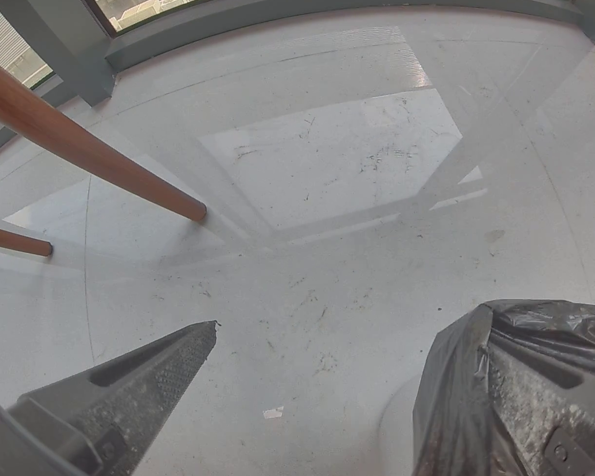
> Depth to point (224, 53), please.
1) 28.9 cm 2) 42.4 cm 3) 62.3 cm 4) 19.7 cm
2
> Point (207, 374) — depth?
1) 9.8 cm 2) 21.1 cm 3) 14.4 cm 4) 30.9 cm
4
> Find the distance between point (207, 374) and point (165, 312).
1) 6.3 cm 2) 10.1 cm
2
> Could you tell me how far apart point (224, 53) and point (391, 108) really are?
1) 35.0 cm 2) 16.7 cm
1
> point (391, 108) vs point (205, 87), which is further away
1) point (205, 87) 2) point (391, 108)
1
> Tell me the distance between point (96, 239) and point (205, 87).
1) 141.1 cm 2) 68.1 cm 3) 15.9 cm 4) 32.9 cm
4
> Give the depth of point (519, 3) relative to the camera.
1) 16.6 cm 2) 33.9 cm 3) 69.0 cm
2
> Along the viewing direction, how far away is point (165, 312)?
1) 23.0 cm 2) 33.3 cm
2
